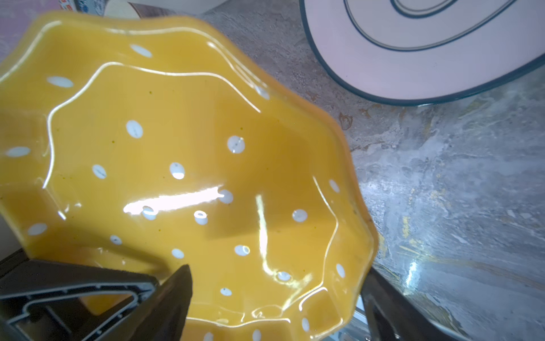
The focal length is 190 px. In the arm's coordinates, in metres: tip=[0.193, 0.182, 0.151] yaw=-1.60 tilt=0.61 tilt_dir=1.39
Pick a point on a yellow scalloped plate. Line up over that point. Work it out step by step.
Yellow scalloped plate: at (169, 162)
Spot straight below the gripper: (296, 242)
Gap right in the picture ≈ -0.065 m
Gap up in the picture ≈ 0.043 m
Picture right, in the arm's axes = (cos(yaw), sin(yaw)) = (cos(-1.60), sin(-1.60)) = (-0.029, -1.000)
Picture up, in the arm's axes = (-sin(yaw), cos(yaw)) = (1.000, -0.029)
Move = gap right · picture right + gap up · picture up = -0.065 · (-0.029, -1.000) + 0.043 · (1.000, -0.029) = (0.045, 0.064) m
Target = tip + move = (0.193, 0.182) + (0.045, 0.064) = (0.238, 0.246) m
Distance to move = √(0.045² + 0.064²) = 0.078 m
Already lined up (within 0.02 m)? 0.078 ≥ 0.02, so no
